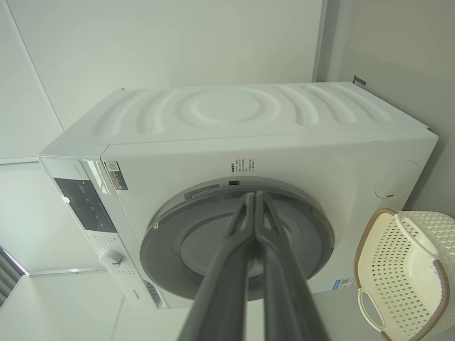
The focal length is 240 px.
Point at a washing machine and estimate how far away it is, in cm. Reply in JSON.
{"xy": [154, 165], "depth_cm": 44.5}
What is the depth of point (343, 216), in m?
0.60
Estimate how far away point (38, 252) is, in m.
1.25
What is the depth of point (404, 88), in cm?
63.1
